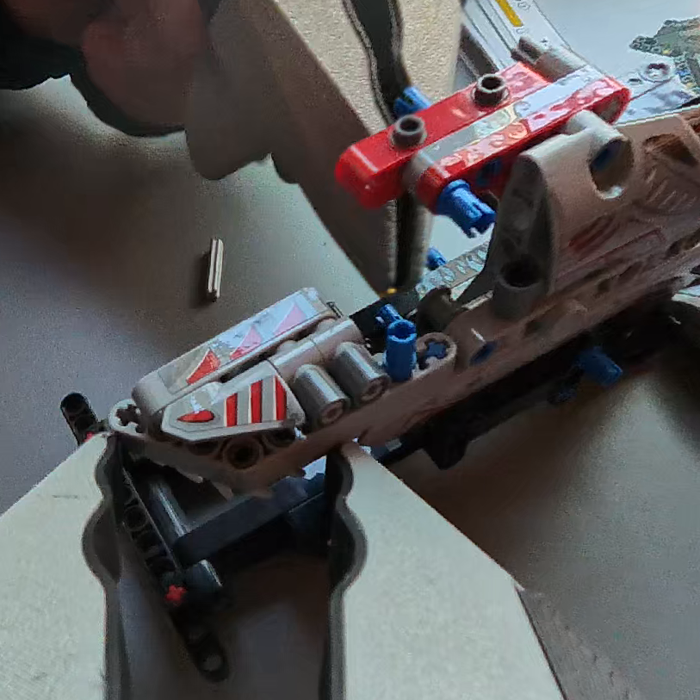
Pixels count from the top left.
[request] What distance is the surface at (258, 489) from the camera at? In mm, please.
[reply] 126mm
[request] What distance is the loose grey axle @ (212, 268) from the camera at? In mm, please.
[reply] 230mm
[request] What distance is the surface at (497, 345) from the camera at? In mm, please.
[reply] 142mm
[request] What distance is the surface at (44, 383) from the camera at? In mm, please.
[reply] 201mm
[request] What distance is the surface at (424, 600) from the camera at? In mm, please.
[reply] 89mm
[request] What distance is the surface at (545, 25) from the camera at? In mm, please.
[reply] 320mm
